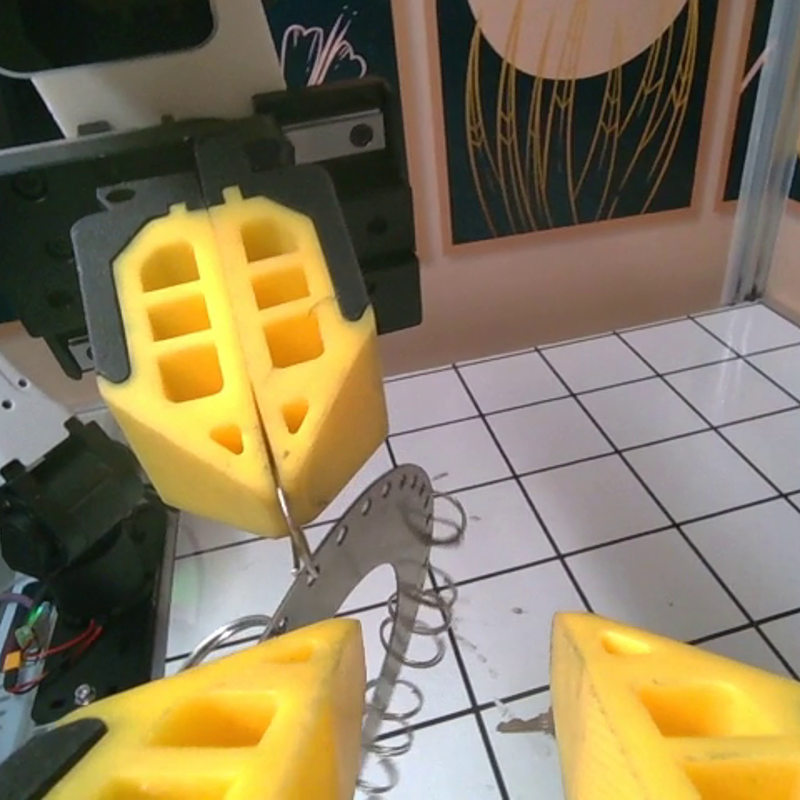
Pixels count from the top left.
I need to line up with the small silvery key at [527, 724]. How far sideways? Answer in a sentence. Compared with the fingertips, the small silvery key at [527, 724] sits off to the side by 5.0 cm right.
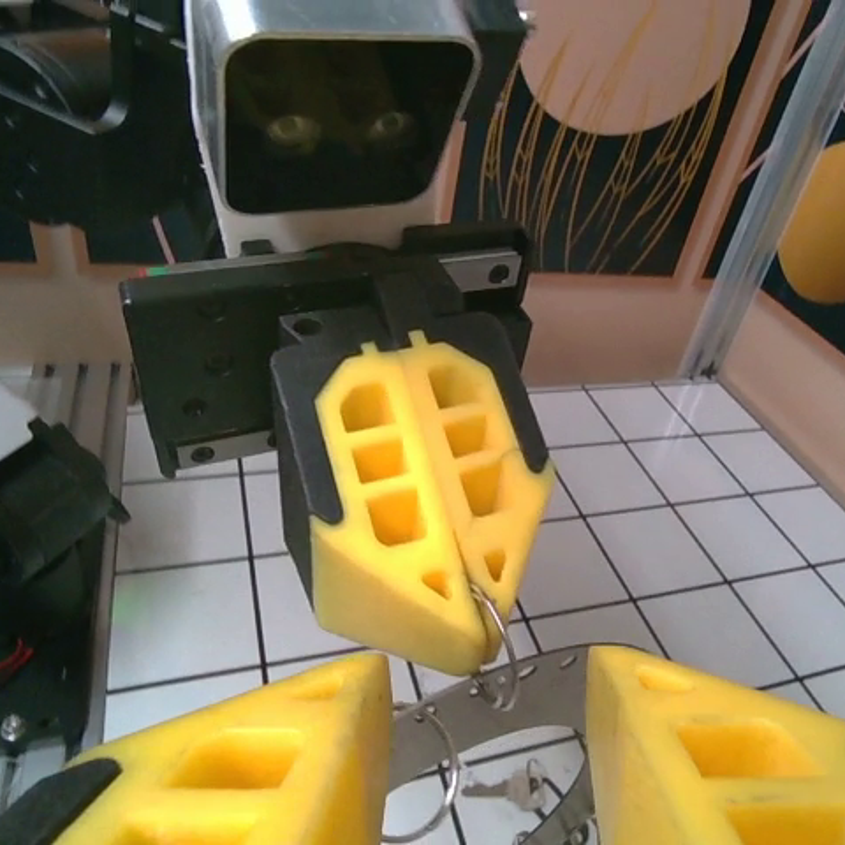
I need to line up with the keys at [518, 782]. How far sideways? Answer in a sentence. Compared with the fingertips, the keys at [518, 782] sits off to the side by 2.6 cm right.
